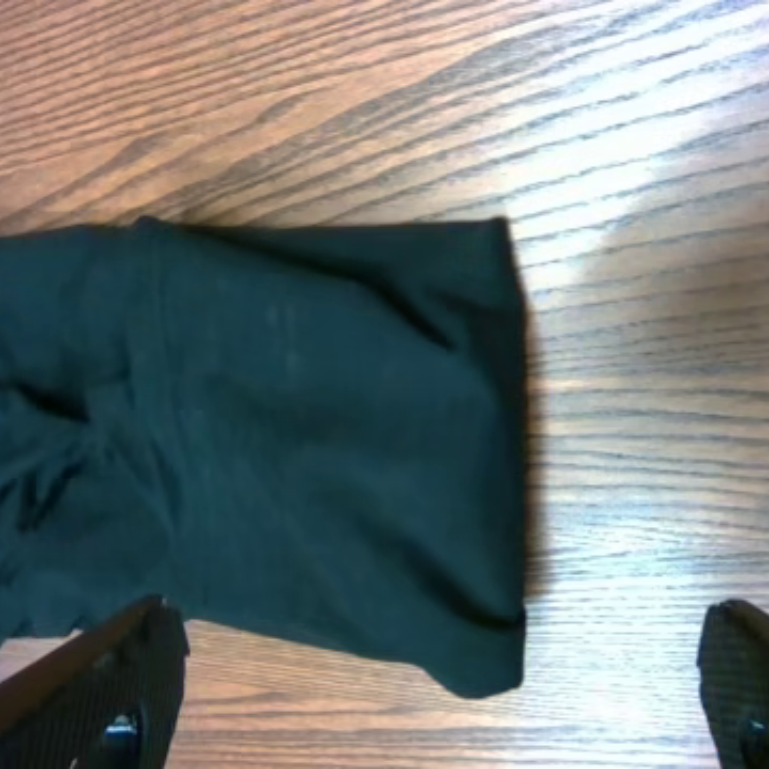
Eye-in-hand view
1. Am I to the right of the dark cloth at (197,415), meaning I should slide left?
yes
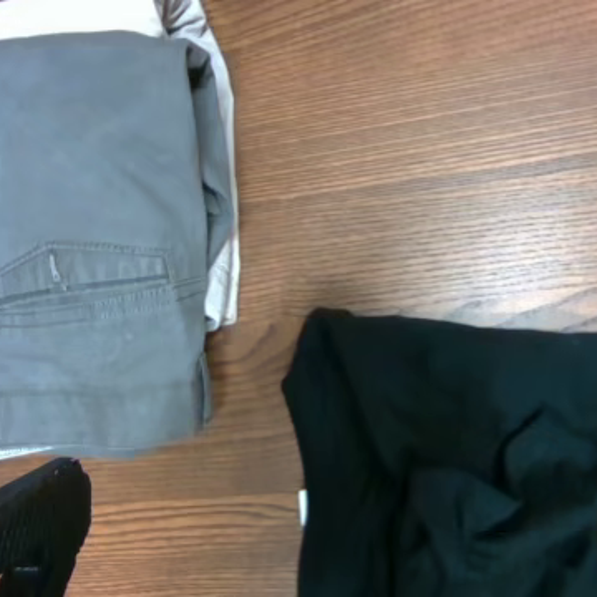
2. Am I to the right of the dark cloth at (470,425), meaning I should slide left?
no
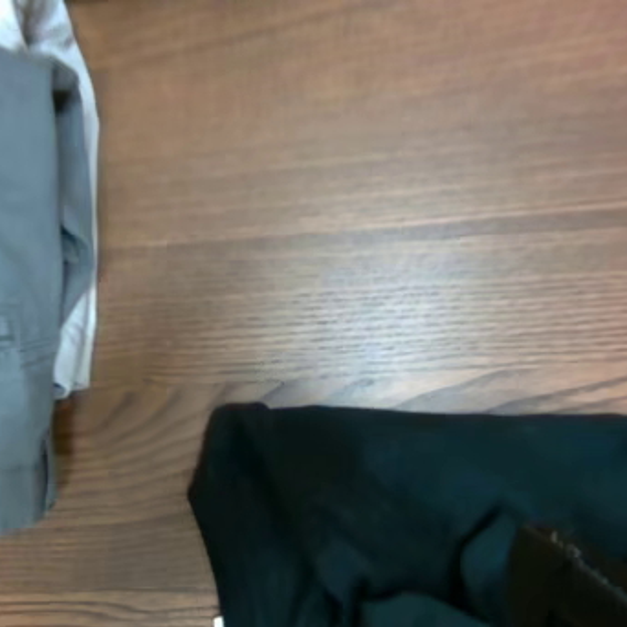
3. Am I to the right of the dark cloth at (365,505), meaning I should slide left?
no
